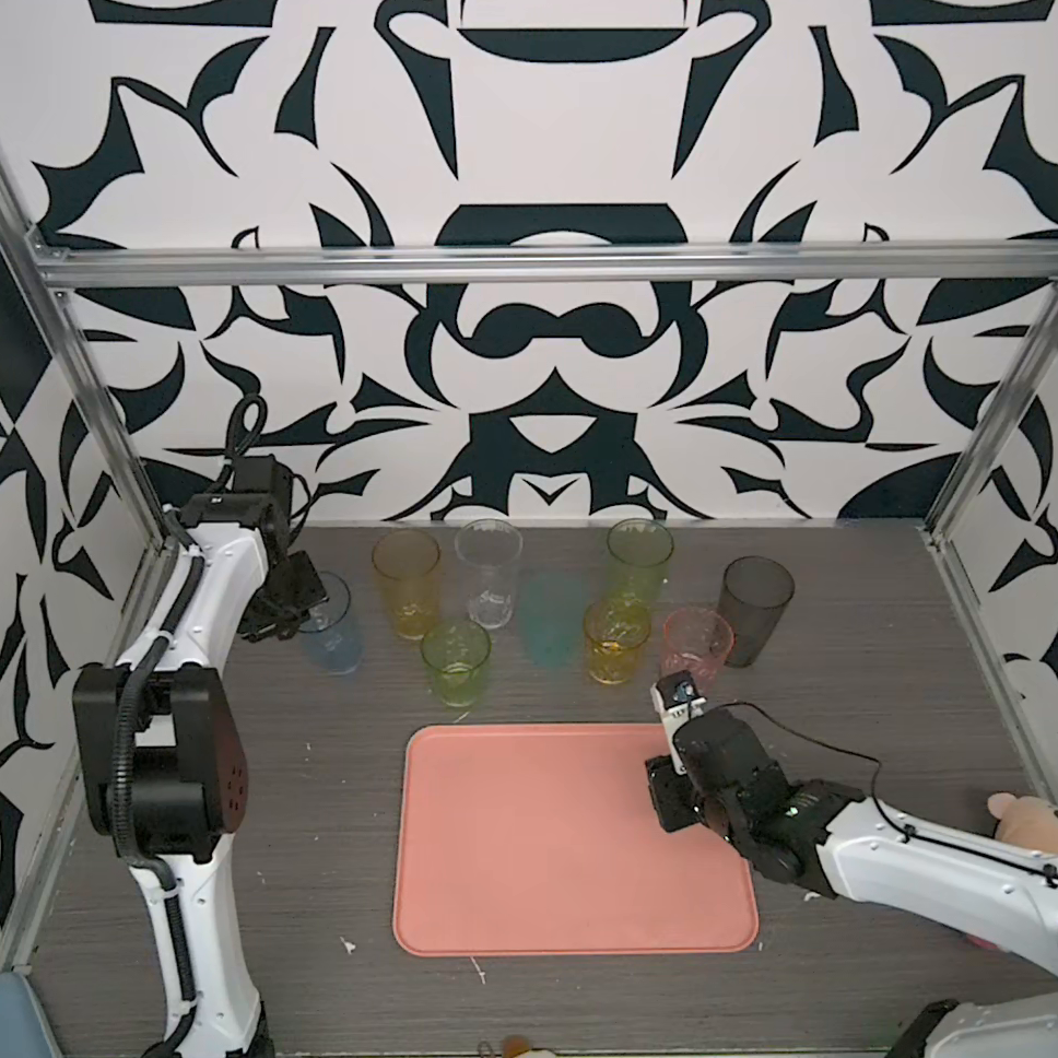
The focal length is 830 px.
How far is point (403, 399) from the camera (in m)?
1.12
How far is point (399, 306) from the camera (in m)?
1.02
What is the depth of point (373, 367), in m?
1.08
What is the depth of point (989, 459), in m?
1.17
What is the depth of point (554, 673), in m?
1.07
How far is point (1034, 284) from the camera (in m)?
1.01
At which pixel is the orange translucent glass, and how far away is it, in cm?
(408, 557), 101.6 cm
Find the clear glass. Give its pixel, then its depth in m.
(488, 551), 1.038 m
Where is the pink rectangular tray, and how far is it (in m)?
(556, 848), 0.913 m
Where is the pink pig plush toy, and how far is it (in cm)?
(1021, 819), 87.7 cm
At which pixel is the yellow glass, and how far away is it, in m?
(614, 630), 1.051 m
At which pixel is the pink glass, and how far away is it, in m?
(694, 641), 1.047 m
